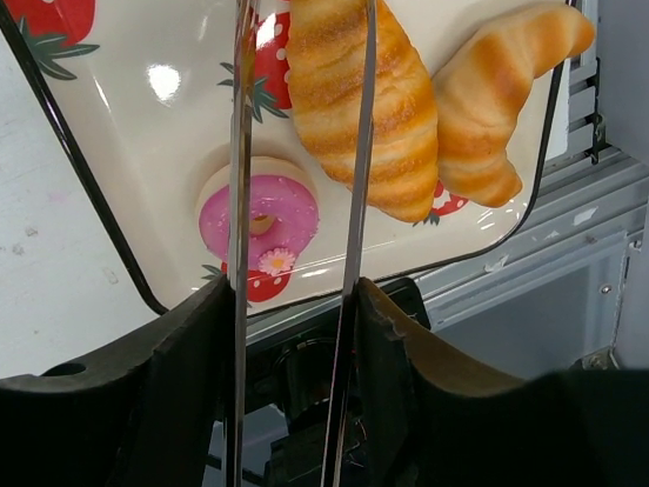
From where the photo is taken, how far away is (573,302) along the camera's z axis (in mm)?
436

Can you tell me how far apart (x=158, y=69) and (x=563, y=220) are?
313 millimetres

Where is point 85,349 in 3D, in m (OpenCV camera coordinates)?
(-0.168, 0.075, 0.318)

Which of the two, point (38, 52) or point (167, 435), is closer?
point (167, 435)

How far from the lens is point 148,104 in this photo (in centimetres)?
22.5

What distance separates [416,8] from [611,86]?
176 millimetres

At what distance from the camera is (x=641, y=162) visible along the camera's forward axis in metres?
0.348

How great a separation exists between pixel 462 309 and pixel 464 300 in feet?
0.038

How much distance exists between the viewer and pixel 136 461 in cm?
6.7

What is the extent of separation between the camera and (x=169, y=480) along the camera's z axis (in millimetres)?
83

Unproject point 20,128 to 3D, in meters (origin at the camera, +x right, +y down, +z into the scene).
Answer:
(-0.150, -0.056, 0.219)

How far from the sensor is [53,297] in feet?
0.933

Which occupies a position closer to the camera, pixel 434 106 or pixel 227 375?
pixel 227 375

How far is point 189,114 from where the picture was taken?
0.234 metres

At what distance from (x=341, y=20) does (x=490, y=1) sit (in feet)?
0.329

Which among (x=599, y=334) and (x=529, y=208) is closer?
(x=529, y=208)

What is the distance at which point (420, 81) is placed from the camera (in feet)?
0.670

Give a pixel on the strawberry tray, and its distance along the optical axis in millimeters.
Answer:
(147, 159), 242 millimeters

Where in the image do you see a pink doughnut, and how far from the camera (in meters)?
[259, 212], 0.243 meters
